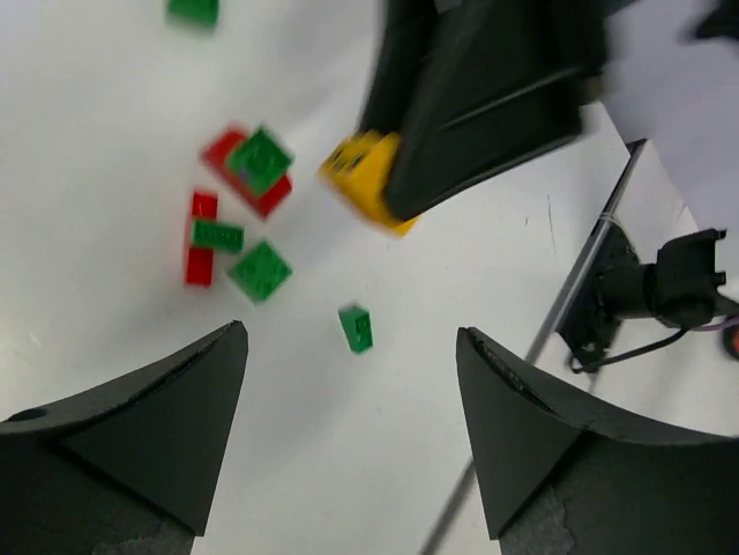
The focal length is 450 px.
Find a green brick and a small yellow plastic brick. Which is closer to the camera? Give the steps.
Green brick: pixel (260, 272), depth ≈ 32.2 cm
Small yellow plastic brick: pixel (358, 168), depth ≈ 16.4 cm
Compare the depths: 16.4 < 32.2
Answer: small yellow plastic brick
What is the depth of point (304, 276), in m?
0.359
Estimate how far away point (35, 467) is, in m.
0.057
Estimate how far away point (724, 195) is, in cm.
67.4
